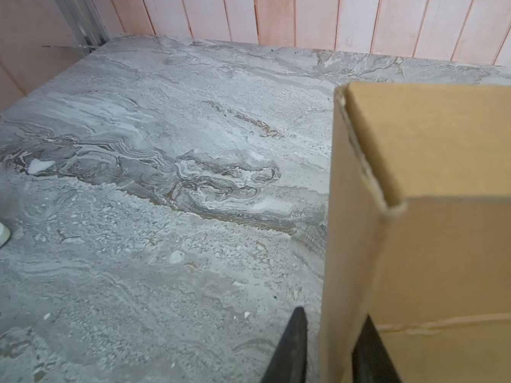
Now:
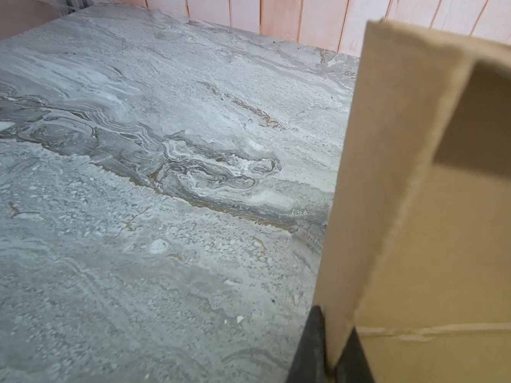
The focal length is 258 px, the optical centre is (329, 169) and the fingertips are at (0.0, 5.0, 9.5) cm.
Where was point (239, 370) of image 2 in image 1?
[247, 357]
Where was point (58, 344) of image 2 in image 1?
[104, 343]
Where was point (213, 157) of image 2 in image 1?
[219, 172]
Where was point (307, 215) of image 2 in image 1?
[305, 217]
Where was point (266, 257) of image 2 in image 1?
[268, 258]
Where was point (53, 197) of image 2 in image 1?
[90, 222]
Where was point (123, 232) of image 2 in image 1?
[147, 247]
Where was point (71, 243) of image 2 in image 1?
[106, 260]
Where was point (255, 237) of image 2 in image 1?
[258, 242]
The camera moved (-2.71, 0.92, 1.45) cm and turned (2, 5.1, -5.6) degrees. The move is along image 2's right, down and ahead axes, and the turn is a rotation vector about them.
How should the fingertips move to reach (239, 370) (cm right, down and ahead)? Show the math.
Match in image 1: (247, 357)
Lens distortion: small
Corrected for the turn = (247, 357) rotated by (-2, -5.1, 5.6) degrees = (198, 368)
Shift in x = 198 - 239 = -41 px
Pixels from centre = 198 - 329 = -131 px
Depth = (focal length * move right - pixels from centre * move ahead) / shift = (258 * (-2.71) - (-131) * 1.45) / (-41) = (-699.18 - (-189.95)) / (-41) = -509.23 / (-41) = 12.4 cm
Right of the camera ~ -4.3 cm
Down from the camera ~ 9.1 cm
Offset = (right, down, depth) - fingertips = (-4.3, 9.1, 12.4) - (0.0, 5.0, 9.5) = (-4.3, 4.1, 2.9) cm
If I closed now, would that point be between the fingertips? no
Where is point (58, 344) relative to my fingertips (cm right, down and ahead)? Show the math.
Match in image 1: (104, 343)
Lens distortion: small, but non-square pixels can throw off triangulation
Depth ~ 12.5 cm
Right of the camera ~ -13.2 cm
Down from the camera ~ 8.0 cm
Offset = (right, down, depth) - fingertips = (-13.2, 8.0, 12.5) - (0.0, 5.0, 9.5) = (-13.2, 3.0, 3.0) cm
If I closed now, would that point be between the fingertips? no
